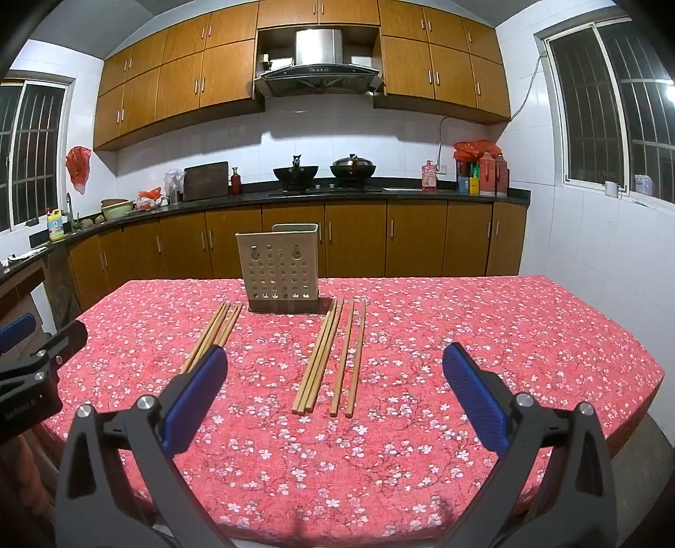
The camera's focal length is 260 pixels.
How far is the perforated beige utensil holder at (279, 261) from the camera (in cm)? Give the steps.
True span ~ 13.0 cm
Opposite edges: (241, 269), (317, 267)
Span in pixels = sqrt((317 - 241)**2 + (269 - 267)**2) = 76 px
Distance from the camera = focal length * true span / span in pixels = 260 * 13.0 / 76 = 44.5 cm
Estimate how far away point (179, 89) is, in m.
1.287
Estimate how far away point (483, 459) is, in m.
0.164
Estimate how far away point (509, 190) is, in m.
1.741
